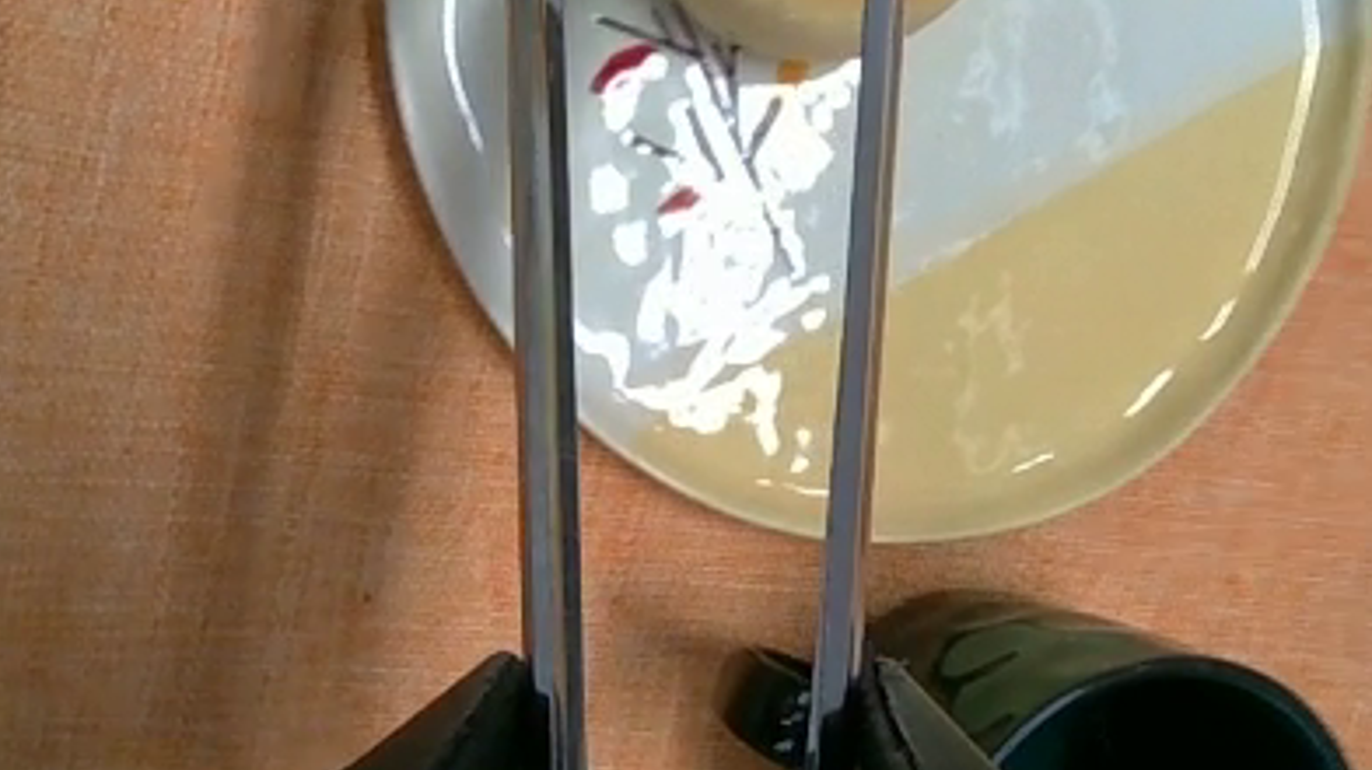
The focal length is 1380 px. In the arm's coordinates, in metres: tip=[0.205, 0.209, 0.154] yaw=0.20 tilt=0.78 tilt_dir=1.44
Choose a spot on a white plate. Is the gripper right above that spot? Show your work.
White plate: pixel (1135, 110)
Going straight down, the gripper lands at: (516, 512)
Gap right in the picture ≈ 0.132 m
Gap up in the picture ≈ 0.084 m
Picture right, in the arm's axes = (cos(yaw), sin(yaw)) = (cos(0.20), sin(0.20)) = (0.980, 0.199)
Picture up, in the arm's axes = (-sin(yaw), cos(yaw)) = (-0.199, 0.980)
Move = gap right × picture right + gap up × picture up = 0.132 × (0.980, 0.199) + 0.084 × (-0.199, 0.980) = (0.113, 0.109) m
Goal = tip + move = (0.205, 0.209) + (0.113, 0.109) = (0.318, 0.318) m
Length of the move = √(0.113² + 0.109²) = 0.157 m
Lined up (within 0.02 m)? 0.157 ≥ 0.02, so no
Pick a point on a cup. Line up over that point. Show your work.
Cup: pixel (1174, 750)
Going straight down, the gripper lands at: (516, 512)
Gap right in the picture ≈ 0.130 m
Gap up in the picture ≈ -0.049 m
Picture right, in the arm's axes = (cos(yaw), sin(yaw)) = (cos(0.20), sin(0.20)) = (0.980, 0.199)
Picture up, in the arm's axes = (-sin(yaw), cos(yaw)) = (-0.199, 0.980)
Move = gap right × picture right + gap up × picture up = 0.130 × (0.980, 0.199) + (-0.049) × (-0.199, 0.980) = (0.137, -0.022) m
Goal = tip + move = (0.205, 0.209) + (0.137, -0.022) = (0.342, 0.187) m
Length of the move = √(0.137² + (-0.022)²) = 0.139 m
Already lined up (within 0.02 m)? 0.139 ≥ 0.02, so no
